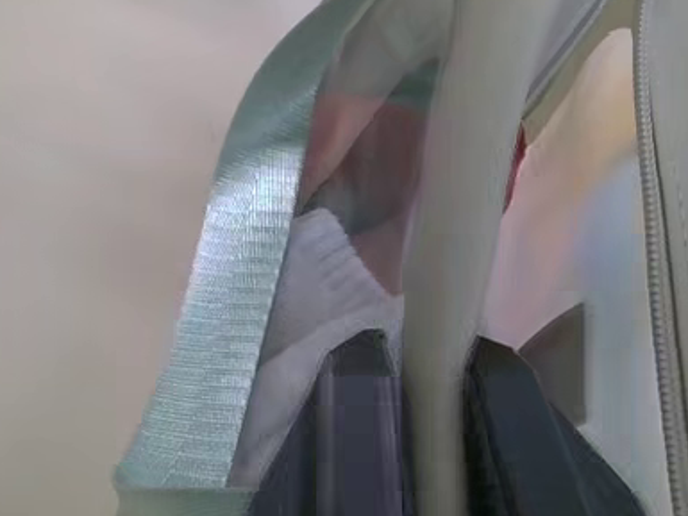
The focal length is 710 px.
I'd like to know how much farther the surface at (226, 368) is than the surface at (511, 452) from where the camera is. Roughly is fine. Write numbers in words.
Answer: Four centimetres
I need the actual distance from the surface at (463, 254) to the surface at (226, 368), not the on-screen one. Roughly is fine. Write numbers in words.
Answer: Four centimetres
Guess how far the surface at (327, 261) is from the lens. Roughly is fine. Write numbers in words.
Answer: Thirteen centimetres
